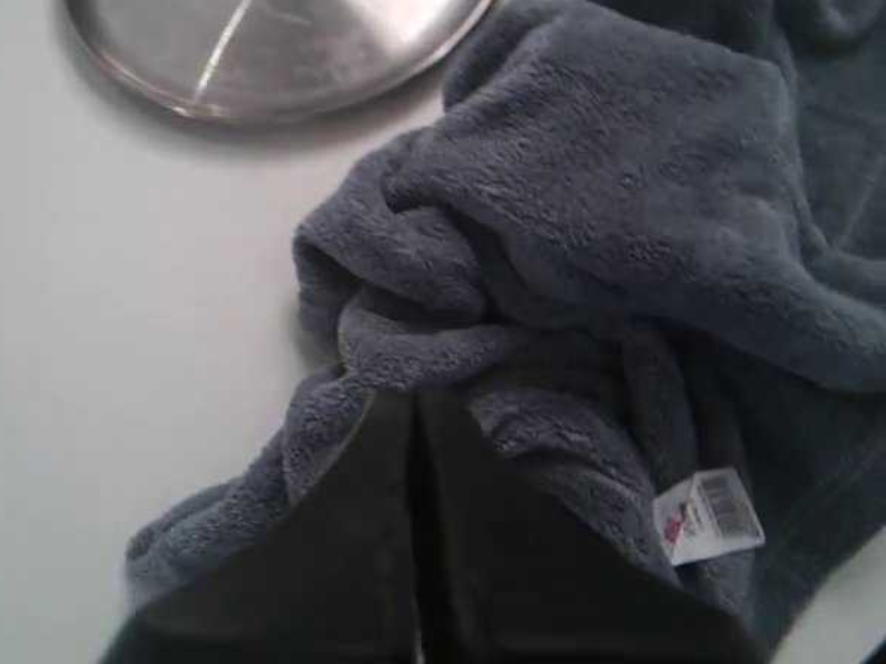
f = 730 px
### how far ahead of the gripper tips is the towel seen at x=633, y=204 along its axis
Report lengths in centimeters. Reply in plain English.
Counting only the direction the gripper points, the towel seen at x=633, y=204 is ahead of the jaw tips by 16.2 cm.

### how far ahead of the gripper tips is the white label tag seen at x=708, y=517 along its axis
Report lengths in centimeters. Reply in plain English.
Counting only the direction the gripper points, the white label tag seen at x=708, y=517 is ahead of the jaw tips by 13.3 cm.

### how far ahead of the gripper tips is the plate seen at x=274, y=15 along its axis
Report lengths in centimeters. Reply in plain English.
Counting only the direction the gripper points, the plate seen at x=274, y=15 is ahead of the jaw tips by 33.8 cm.

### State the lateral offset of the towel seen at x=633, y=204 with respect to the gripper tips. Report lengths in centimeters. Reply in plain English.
In the left-right direction, the towel seen at x=633, y=204 is displaced from the claw by 8.2 cm to the right.

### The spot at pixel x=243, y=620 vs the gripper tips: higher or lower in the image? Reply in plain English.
In the image, the spot at pixel x=243, y=620 appears lower than the gripper tips.

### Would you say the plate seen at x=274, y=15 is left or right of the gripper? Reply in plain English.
From the hand's current position, the plate seen at x=274, y=15 is to the left.

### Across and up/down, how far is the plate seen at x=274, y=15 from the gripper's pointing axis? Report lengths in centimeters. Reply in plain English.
The alignment correction needed for the plate seen at x=274, y=15 in gripper coordinates is 7.6 cm to the left and 6.2 cm up.

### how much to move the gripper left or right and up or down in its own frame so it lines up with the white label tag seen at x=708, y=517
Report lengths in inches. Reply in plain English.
To line the gripper up with the white label tag seen at x=708, y=517 in its own frame, it should move 4.5 in to the right and 4.6 in down.

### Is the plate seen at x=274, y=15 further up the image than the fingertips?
Yes.

